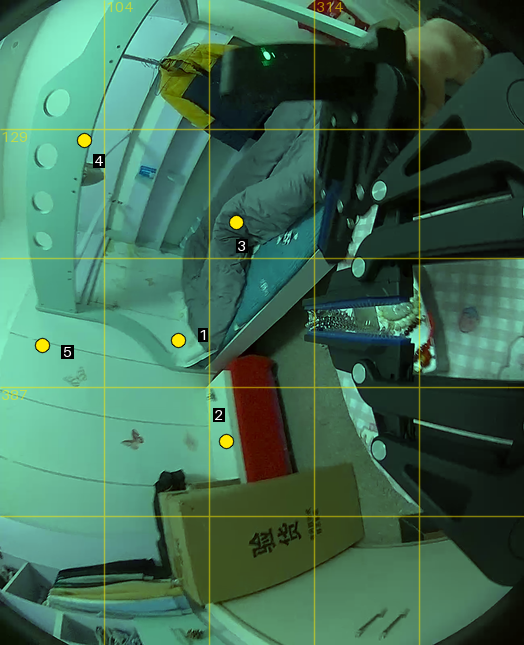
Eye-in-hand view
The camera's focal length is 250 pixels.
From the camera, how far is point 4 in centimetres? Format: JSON {"answer_cm": 59.0}
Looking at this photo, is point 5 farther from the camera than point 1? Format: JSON {"answer": false}
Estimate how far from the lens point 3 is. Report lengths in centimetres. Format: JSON {"answer_cm": 112.3}
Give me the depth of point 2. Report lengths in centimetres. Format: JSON {"answer_cm": 127.8}
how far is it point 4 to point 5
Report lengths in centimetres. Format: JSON {"answer_cm": 123.6}
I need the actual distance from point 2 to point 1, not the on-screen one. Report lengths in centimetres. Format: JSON {"answer_cm": 79.9}
